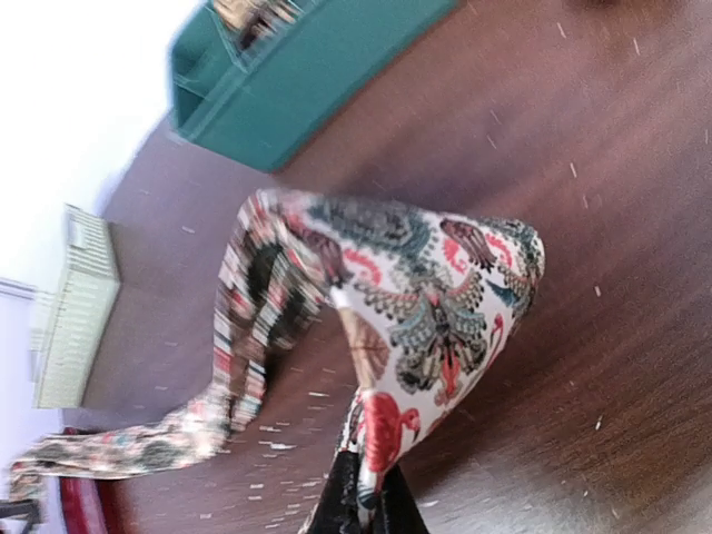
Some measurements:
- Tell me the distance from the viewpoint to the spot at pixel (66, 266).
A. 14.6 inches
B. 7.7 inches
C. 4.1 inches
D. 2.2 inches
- A
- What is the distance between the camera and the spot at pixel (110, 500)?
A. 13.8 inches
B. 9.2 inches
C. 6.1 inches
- A
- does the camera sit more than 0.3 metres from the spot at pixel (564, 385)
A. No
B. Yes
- A
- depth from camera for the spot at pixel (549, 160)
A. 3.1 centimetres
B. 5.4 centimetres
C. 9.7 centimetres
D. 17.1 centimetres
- D
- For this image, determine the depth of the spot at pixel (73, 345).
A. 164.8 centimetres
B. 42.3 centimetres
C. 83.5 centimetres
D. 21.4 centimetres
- B
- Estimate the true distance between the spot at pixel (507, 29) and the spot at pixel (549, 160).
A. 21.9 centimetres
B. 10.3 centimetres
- B
